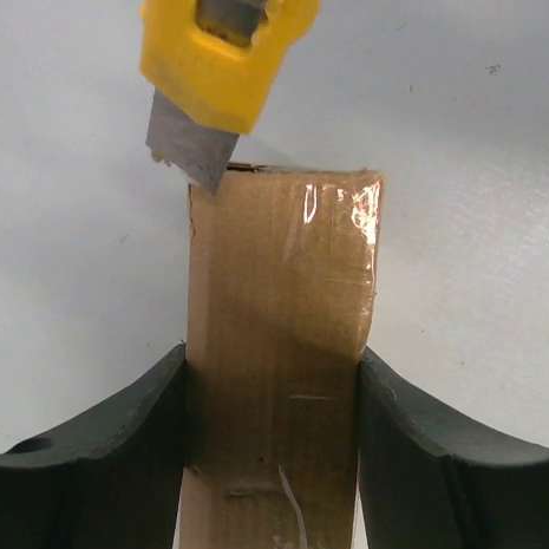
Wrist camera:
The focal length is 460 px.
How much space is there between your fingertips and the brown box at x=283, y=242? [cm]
4.3cm.
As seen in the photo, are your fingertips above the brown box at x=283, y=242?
No.
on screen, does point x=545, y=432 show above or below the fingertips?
Below.
